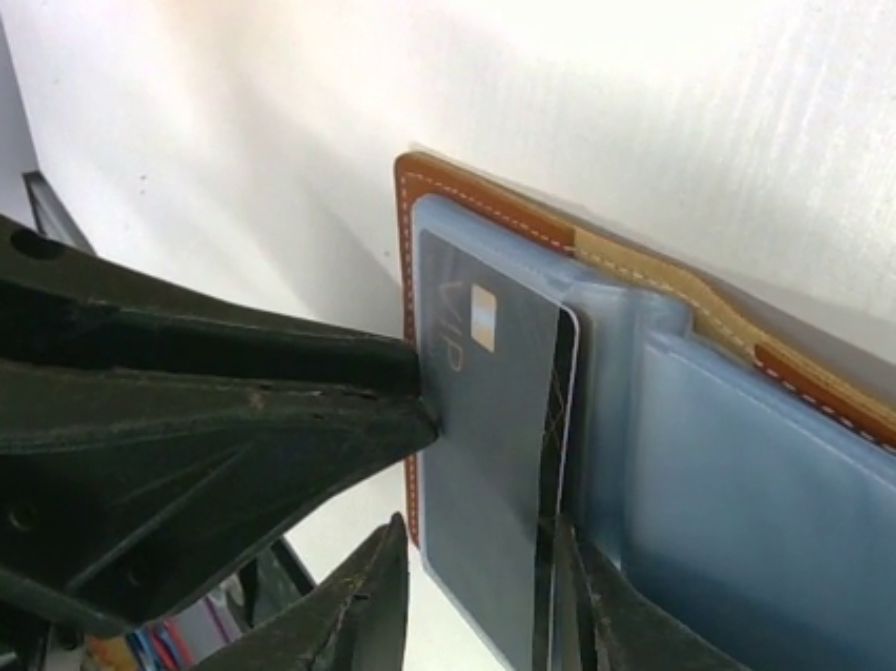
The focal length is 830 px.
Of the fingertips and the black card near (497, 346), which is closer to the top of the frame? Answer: the black card near (497, 346)
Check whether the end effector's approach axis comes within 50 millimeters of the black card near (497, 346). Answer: yes
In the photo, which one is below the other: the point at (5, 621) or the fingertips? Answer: the point at (5, 621)
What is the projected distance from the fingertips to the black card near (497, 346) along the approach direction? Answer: 1.1 inches
